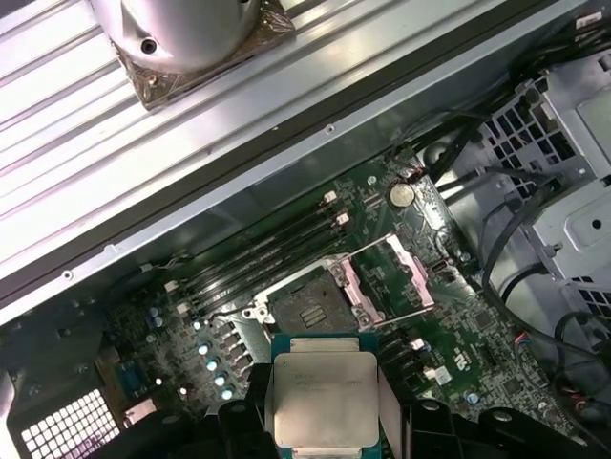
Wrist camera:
[request] Let me know the depth of the cpu cover seen at (387, 281).
[reply] about 31.6 centimetres
[request] What is the depth value of the point at (235, 438)?
[reply] about 9.9 centimetres
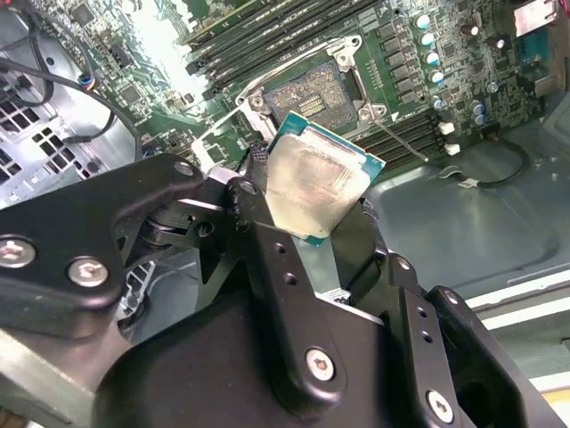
[request] Let me know the depth of the cpu seen at (316, 187).
[reply] about 14.7 centimetres
[request] What is the depth value of the point at (258, 77)?
[reply] about 26.4 centimetres
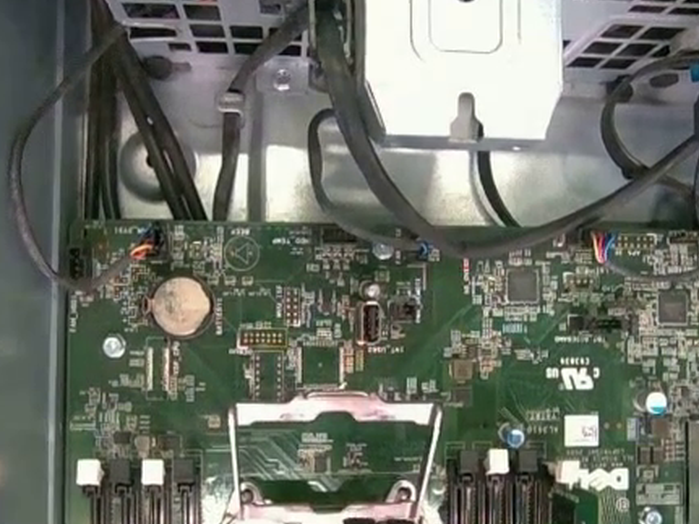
[request] Let me know the depth of the point at (685, 33).
[reply] about 22.0 centimetres
[request] What is the depth value of the cpu cover seen at (286, 411)?
[reply] about 22.5 centimetres
